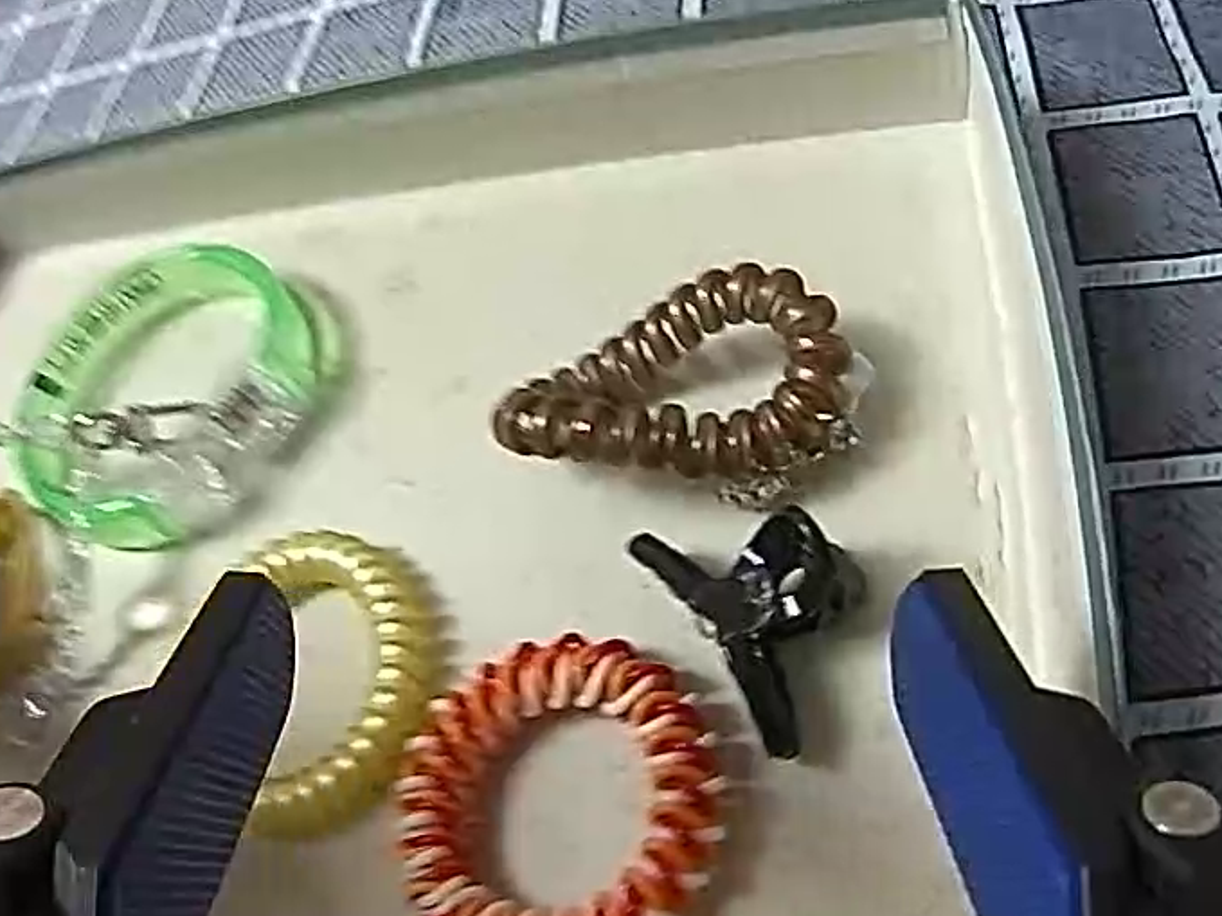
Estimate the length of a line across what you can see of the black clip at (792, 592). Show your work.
Physical size ≈ 2.5 cm
Opposite edges: (718, 644), (848, 554)
Apparent size = √((848 − 718)² + (644 − 554)²) = 158 px
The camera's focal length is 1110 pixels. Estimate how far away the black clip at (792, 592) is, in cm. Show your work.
Distance = focal length × physical size / apparent size = 1110 × 2.5 / 158 = 17.6 cm
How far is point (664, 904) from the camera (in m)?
0.143
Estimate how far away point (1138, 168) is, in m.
0.209
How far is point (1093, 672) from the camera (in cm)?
12.9
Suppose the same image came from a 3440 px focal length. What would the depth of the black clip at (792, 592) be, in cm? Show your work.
Distance = focal length × physical size / apparent size = 3440 × 2.5 / 158 = 54.4 cm
